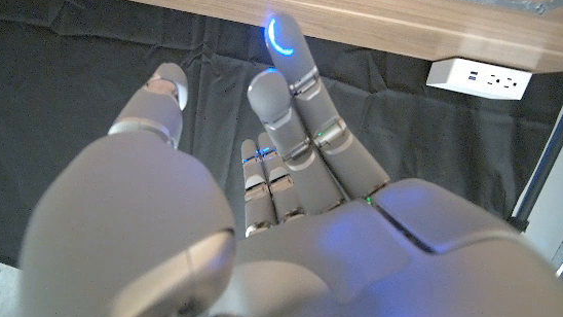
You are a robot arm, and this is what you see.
The depth at point [345, 99] is 21 in.
Point [502, 100] sits 20 in from the camera.
The range from the camera to point [201, 80] is 21 in.
